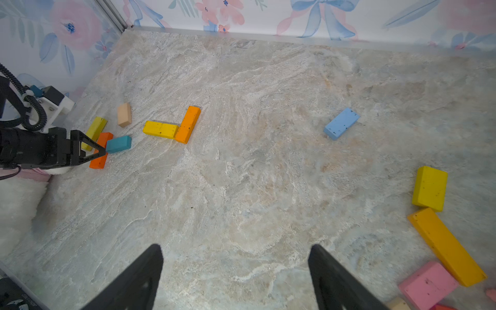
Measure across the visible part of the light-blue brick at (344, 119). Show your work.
True size ≈ 6.7 cm
Edges: (328, 135), (353, 111)
Apparent size = √((353 − 328)² + (135 − 111)²) = 35 px
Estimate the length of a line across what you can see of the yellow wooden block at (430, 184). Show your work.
True size ≈ 6.1 cm
Edges: (426, 207), (434, 168)
Apparent size = √((434 − 426)² + (207 − 168)²) = 40 px
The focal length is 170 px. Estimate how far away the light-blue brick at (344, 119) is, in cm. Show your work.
Distance = focal length × true size / apparent size = 170 × 6.7 / 35 = 32.5 cm
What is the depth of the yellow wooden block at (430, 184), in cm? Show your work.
Distance = focal length × true size / apparent size = 170 × 6.1 / 40 = 25.9 cm
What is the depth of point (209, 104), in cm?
43.3
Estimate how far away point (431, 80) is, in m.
0.35
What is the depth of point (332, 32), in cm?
42.5
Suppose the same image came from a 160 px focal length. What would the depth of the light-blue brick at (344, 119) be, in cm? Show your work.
Distance = focal length × true size / apparent size = 160 × 6.7 / 35 = 30.6 cm
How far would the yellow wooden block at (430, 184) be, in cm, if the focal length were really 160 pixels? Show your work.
Distance = focal length × true size / apparent size = 160 × 6.1 / 40 = 24.4 cm
